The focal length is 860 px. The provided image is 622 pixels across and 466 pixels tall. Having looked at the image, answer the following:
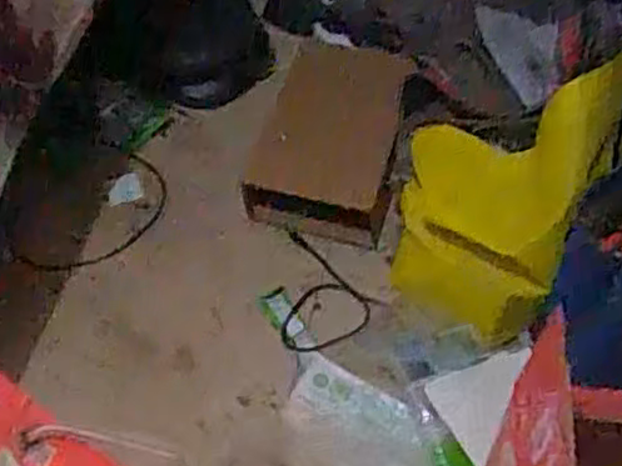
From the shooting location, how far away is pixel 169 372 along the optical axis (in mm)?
766

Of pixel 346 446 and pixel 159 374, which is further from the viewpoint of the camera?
pixel 159 374

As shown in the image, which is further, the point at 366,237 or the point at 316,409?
the point at 366,237

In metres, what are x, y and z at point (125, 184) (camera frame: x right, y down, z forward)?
(-0.189, -0.050, 0.872)

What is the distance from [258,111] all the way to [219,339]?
0.28 meters

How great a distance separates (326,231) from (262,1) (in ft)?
0.83

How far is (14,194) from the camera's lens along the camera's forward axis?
82.9 centimetres

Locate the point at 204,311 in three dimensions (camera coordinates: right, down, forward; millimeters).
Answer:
(-101, 75, 809)

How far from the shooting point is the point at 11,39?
60.4 centimetres

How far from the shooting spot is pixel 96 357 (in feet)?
2.53

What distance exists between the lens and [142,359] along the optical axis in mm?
776

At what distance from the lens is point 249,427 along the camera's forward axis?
710mm

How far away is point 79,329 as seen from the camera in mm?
793

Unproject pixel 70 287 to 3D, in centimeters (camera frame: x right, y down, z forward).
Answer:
(-23.1, 5.3, 81.9)

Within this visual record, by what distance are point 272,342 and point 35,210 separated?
0.27m

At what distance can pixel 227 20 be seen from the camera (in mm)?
901

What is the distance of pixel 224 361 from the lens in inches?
30.29

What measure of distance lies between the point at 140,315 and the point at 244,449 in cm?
19.1

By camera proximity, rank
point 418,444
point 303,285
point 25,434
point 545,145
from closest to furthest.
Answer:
point 25,434 → point 418,444 → point 545,145 → point 303,285

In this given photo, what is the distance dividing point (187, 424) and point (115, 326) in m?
0.14

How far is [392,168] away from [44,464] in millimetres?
555

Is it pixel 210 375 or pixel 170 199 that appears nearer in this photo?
pixel 210 375

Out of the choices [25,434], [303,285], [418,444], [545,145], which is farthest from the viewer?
[303,285]
